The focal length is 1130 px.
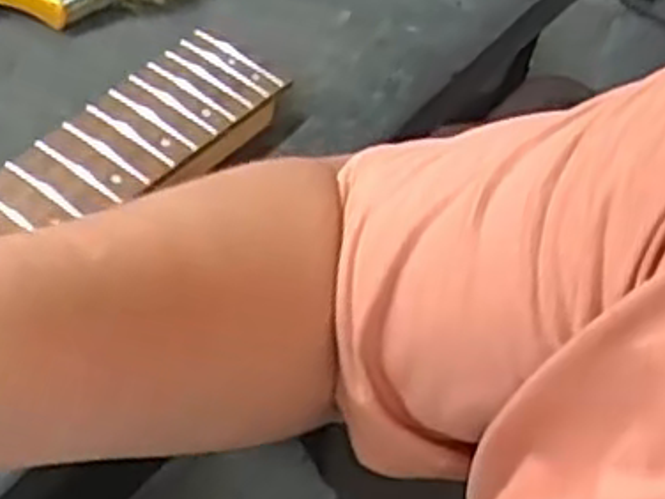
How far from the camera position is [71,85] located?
0.627 m

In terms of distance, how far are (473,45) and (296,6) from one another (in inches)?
4.35

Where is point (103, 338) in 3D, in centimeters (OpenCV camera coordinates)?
(-6.2, 2.4, 30.6)

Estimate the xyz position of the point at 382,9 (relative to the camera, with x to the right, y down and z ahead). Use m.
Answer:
(0.032, -0.149, 0.699)

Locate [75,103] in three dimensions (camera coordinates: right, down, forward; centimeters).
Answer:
(-14.3, -8.1, 61.4)

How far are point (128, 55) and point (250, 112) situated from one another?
10.1cm

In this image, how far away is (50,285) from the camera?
0.290 m

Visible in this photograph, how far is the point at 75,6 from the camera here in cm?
64.5

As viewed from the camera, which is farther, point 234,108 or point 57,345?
point 234,108

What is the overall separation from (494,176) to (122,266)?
0.124 m

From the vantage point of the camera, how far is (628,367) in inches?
12.05

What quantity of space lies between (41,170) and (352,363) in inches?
8.52

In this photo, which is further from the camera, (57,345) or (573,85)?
(573,85)

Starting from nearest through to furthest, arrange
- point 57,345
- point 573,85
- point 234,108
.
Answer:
point 57,345, point 234,108, point 573,85

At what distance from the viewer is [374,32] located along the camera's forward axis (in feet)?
2.273

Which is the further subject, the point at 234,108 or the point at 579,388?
the point at 234,108

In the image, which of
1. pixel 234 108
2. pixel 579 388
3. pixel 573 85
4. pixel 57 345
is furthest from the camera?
pixel 573 85

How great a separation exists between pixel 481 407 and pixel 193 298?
99 millimetres

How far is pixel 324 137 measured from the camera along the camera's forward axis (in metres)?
0.627

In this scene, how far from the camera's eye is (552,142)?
0.359 m

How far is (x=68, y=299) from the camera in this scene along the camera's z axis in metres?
0.294

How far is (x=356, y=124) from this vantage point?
2.072ft

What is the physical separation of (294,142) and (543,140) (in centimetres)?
27.7
